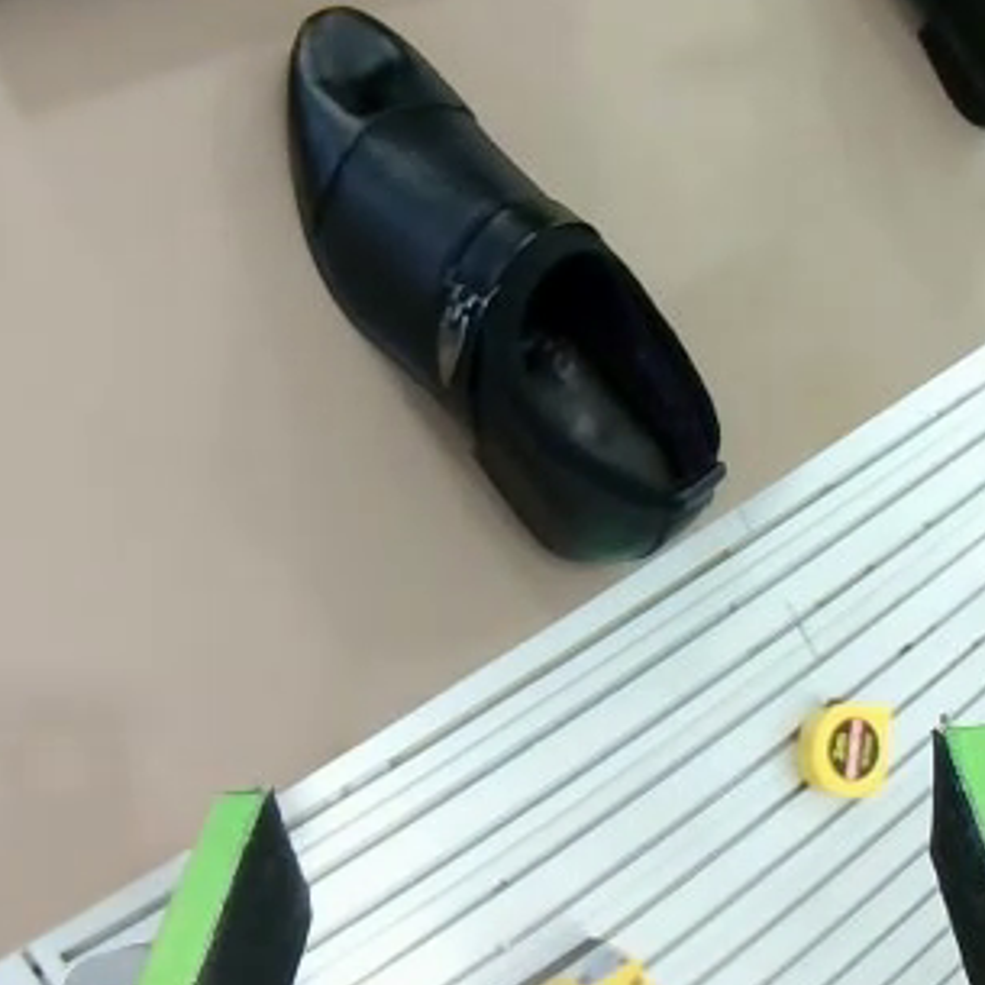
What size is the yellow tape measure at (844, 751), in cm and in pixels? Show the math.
Actual size ≈ 5.8 cm
Edges: (844, 702), (844, 796)
Size in the image = 796 − 702 = 94 px
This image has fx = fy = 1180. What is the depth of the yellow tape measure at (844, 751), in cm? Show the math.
Depth = focal length × actual size / size in the image = 1180 × 5.8 / 94 = 72.8 cm
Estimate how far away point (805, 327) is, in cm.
59.7
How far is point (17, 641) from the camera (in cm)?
42.0
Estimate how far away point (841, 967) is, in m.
0.696
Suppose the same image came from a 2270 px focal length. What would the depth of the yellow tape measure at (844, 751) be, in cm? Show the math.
Depth = focal length × actual size / size in the image = 2270 × 5.8 / 94 = 140.1 cm
